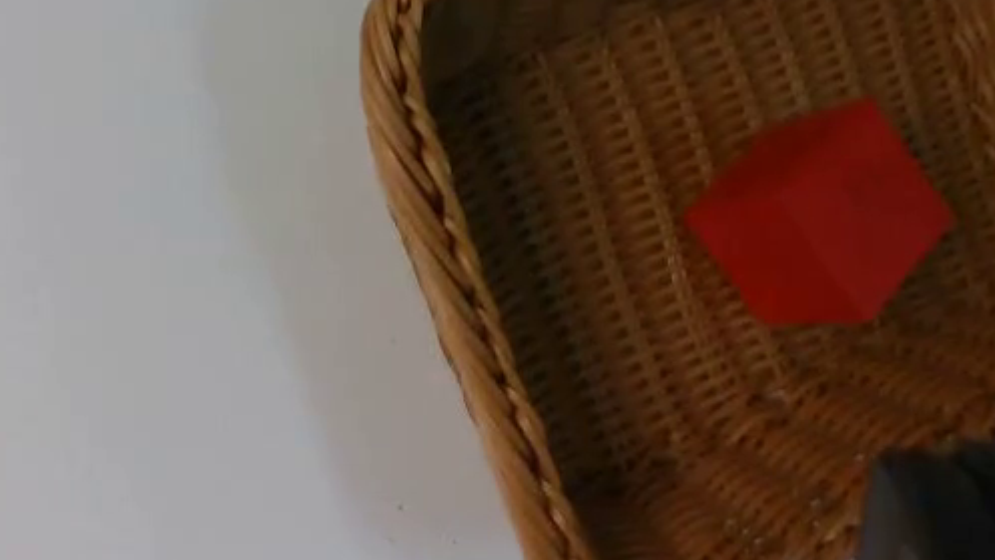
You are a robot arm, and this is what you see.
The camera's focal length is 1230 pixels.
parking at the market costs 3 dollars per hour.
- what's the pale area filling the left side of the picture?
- a plain white surface
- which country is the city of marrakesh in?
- morocco
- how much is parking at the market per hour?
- parking there is 3 dollars per hour.
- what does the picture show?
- it shows a woven basket on a white surface with a red block inside it, and something dark at the bottom right corner.
- Planning a pinch grasp on the cube at x=823, y=211: how wide is it (meters)? A rough figure will do. Answer in JSON.
- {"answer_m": 0.07}
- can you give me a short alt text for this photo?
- a red block sitting in a brown wicker basket.
